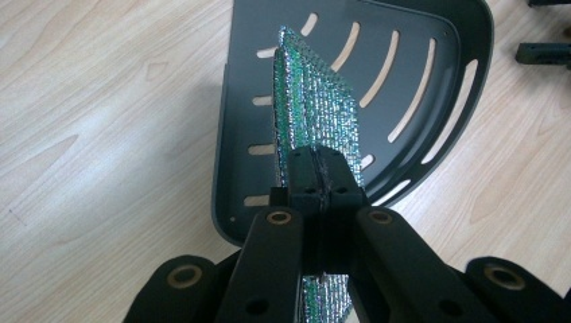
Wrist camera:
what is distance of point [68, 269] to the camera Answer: Around 198 mm
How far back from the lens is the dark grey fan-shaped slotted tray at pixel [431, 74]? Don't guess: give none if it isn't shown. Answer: Around 274 mm
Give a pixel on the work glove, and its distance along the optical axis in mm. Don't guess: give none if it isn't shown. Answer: none
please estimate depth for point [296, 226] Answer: Around 70 mm
